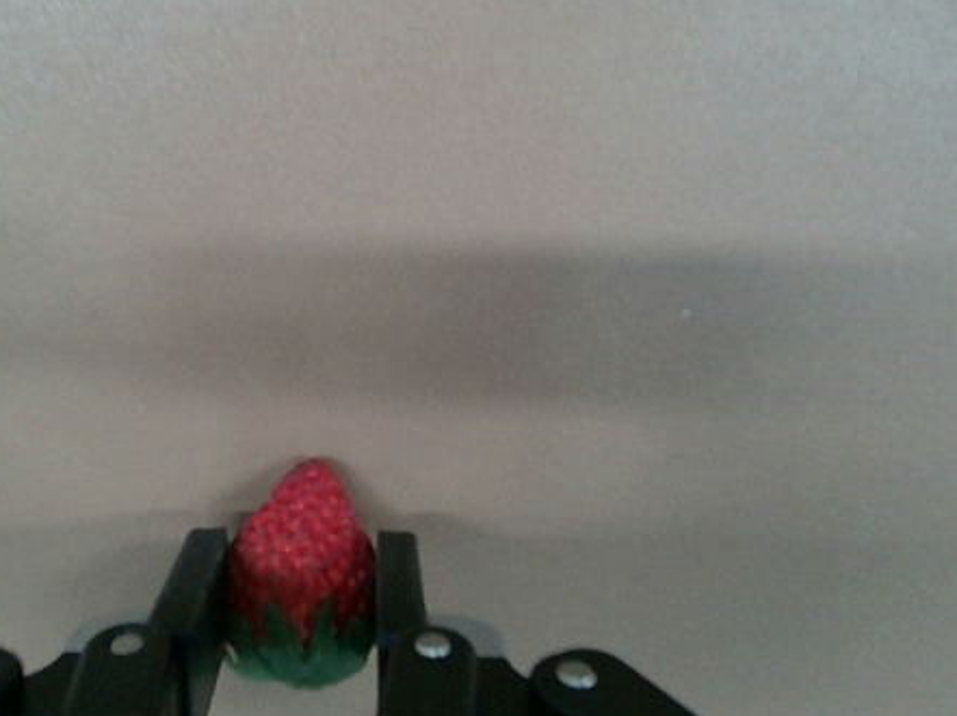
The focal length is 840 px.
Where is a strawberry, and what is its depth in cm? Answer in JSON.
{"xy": [299, 589], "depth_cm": 14.2}
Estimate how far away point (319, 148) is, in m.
0.16
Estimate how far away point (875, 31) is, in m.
0.16
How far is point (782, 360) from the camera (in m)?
0.17
